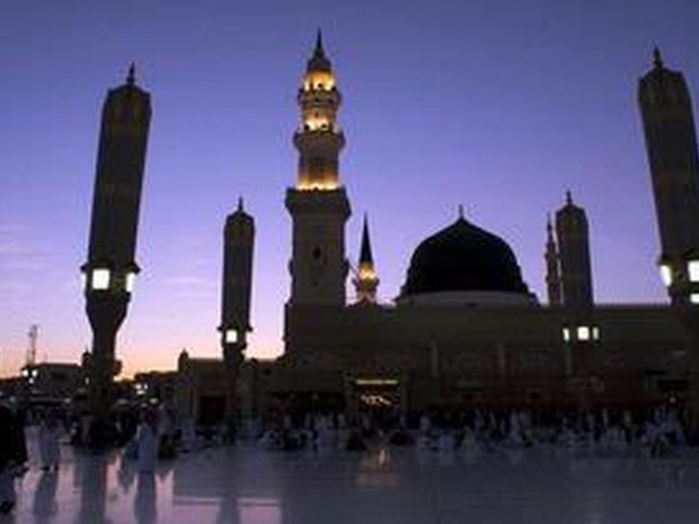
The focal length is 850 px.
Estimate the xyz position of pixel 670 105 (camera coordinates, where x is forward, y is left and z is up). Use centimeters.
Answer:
(2169, -814, 398)

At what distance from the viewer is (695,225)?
68.5 feet

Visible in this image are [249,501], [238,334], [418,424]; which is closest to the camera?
[249,501]

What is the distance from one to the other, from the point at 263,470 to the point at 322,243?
108 ft

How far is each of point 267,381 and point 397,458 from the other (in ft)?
92.9

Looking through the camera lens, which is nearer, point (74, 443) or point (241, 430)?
point (74, 443)

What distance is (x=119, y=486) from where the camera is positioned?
10.9 meters

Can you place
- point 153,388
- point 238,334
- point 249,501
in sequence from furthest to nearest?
1. point 153,388
2. point 238,334
3. point 249,501

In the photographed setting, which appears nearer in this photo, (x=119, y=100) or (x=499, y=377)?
(x=119, y=100)

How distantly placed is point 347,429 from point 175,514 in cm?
2374

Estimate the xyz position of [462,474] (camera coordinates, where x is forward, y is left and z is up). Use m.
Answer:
(13.66, -1.81, -3.40)

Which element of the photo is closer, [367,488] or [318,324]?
[367,488]

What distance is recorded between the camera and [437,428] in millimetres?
31999

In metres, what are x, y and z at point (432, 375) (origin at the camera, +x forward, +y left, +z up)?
(46.72, -4.54, -6.24)

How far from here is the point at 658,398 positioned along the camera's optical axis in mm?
45844

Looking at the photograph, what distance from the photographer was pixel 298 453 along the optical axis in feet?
68.4

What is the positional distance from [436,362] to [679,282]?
28094mm

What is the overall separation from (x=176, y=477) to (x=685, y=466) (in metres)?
8.66

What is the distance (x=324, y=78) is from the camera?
47.5 metres

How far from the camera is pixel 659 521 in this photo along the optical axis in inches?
300

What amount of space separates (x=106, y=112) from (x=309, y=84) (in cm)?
2679

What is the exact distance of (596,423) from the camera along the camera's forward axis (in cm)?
3444

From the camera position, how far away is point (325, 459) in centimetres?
1832
